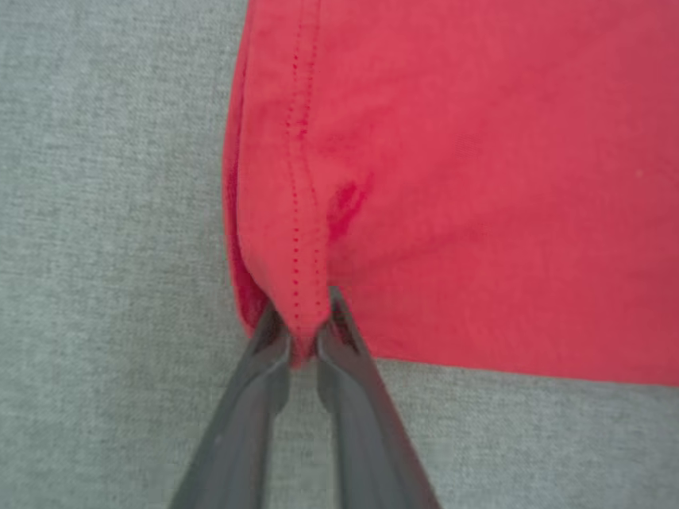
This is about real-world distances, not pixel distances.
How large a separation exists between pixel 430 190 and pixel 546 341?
53 mm

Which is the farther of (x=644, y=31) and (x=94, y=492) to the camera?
(x=644, y=31)

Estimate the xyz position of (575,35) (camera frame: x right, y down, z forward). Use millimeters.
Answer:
(73, -69, 126)

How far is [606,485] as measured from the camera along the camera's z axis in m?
0.113

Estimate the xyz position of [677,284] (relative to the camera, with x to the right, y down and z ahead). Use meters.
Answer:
(0.101, 0.009, 0.123)

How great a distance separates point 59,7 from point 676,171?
190 mm

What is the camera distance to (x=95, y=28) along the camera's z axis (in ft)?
0.322

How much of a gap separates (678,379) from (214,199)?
140mm

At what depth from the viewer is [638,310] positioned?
0.120 metres

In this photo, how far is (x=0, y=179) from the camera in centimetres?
8.9

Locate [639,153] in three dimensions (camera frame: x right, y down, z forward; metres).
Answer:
(0.093, -0.031, 0.127)

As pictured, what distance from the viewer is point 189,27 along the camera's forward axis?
103mm

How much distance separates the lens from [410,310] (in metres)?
0.109

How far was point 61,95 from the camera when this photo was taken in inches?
3.70

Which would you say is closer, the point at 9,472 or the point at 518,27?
the point at 9,472

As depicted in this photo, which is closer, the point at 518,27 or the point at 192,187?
the point at 192,187

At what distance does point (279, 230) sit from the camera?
89mm

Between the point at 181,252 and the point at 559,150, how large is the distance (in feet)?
0.371

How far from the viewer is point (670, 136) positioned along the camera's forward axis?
12.9 centimetres

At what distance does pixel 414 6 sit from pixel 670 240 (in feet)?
0.343

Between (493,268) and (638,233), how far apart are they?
1.92 inches
